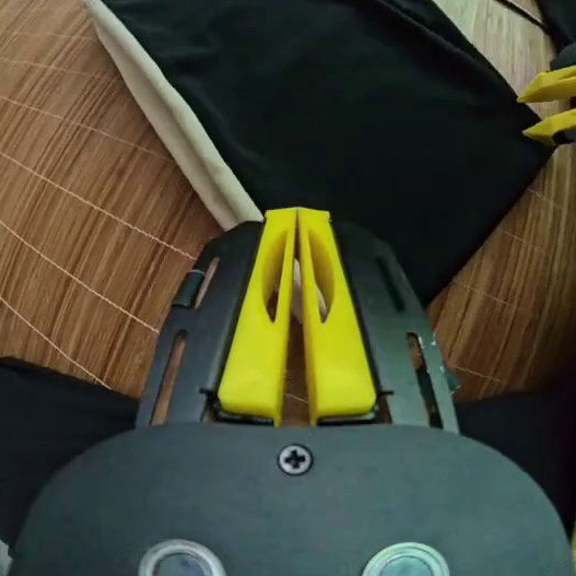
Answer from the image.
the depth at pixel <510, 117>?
~23.8 cm
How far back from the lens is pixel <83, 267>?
~26.6 cm
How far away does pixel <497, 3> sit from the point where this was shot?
~25.1 cm
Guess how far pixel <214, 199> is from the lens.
~24.7 cm
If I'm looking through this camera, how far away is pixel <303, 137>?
~24.4 cm
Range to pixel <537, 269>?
~25.7 cm
